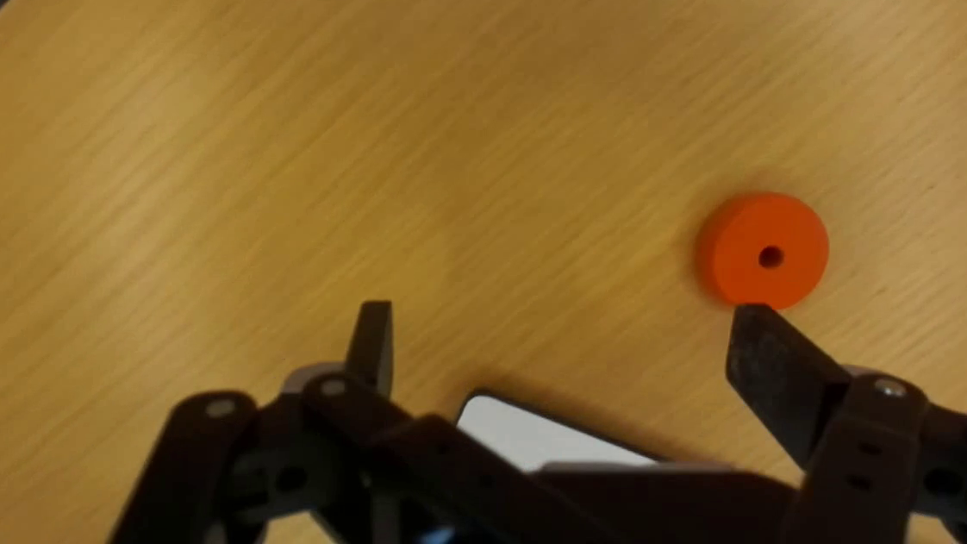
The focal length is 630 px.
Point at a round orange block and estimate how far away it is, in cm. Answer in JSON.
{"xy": [764, 234], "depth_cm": 19.1}
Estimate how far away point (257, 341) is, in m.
0.21
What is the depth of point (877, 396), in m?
0.11
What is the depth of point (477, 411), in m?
0.21
